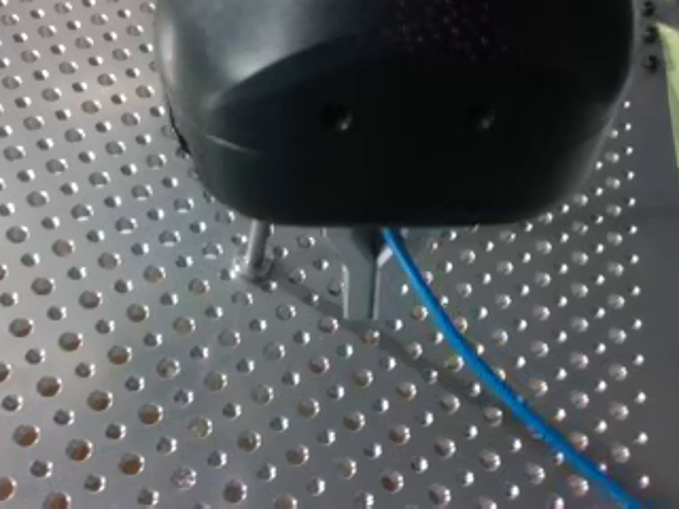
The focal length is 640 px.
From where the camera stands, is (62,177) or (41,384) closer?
(41,384)

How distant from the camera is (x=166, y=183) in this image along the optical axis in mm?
310

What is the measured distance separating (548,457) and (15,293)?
0.236 meters

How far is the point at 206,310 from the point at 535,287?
16.3 cm

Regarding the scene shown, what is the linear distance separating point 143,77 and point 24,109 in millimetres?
61

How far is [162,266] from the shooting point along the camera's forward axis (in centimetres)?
28.5

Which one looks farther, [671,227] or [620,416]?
[671,227]

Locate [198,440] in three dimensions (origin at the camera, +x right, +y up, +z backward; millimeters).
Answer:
(-56, -73, -250)

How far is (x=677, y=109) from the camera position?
42.3 centimetres

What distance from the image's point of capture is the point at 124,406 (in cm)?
25.1

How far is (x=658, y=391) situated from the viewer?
12.18 inches

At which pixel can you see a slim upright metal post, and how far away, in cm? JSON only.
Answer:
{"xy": [257, 253], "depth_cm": 28.1}

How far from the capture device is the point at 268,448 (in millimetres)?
255

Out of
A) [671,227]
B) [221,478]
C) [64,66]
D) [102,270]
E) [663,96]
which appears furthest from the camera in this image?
[663,96]

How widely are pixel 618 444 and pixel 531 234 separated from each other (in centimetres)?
11.1

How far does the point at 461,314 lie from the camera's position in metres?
0.307

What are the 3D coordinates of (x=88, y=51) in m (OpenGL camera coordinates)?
(-0.132, 0.106, -0.339)

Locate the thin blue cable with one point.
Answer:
[491,387]

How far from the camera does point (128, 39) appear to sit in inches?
13.77
